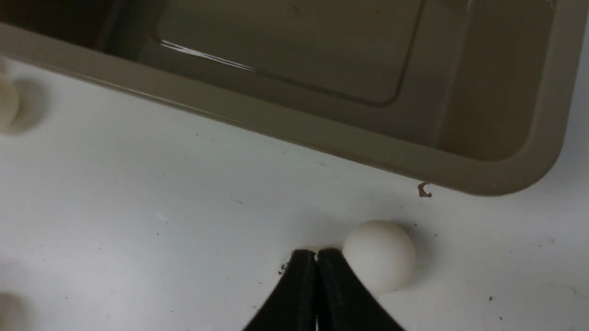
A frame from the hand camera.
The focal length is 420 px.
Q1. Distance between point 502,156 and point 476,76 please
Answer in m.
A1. Around 0.08 metres.

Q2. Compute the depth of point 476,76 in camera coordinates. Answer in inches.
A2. Maybe 10 inches.

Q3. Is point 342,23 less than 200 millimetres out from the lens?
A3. No

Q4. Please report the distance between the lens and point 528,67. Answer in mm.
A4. 199 millimetres, roughly.

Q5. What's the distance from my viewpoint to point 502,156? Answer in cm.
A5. I'd say 19 centimetres.

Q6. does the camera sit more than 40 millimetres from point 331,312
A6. Yes

